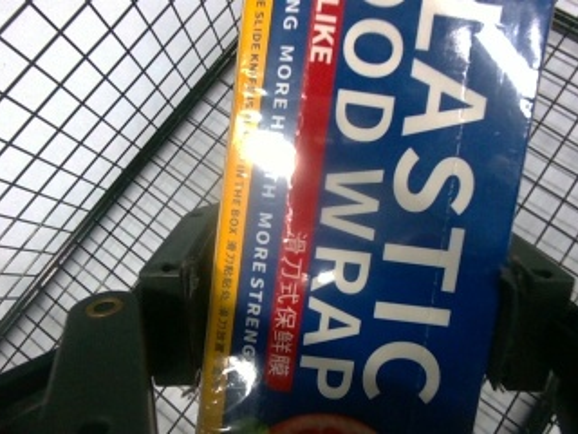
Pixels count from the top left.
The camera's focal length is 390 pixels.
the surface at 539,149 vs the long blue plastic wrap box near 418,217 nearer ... The long blue plastic wrap box near 418,217.
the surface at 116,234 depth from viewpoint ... 185 millimetres.
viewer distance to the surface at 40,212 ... 159 millimetres.
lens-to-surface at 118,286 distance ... 181 millimetres.
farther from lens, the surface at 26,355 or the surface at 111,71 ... The surface at 26,355.
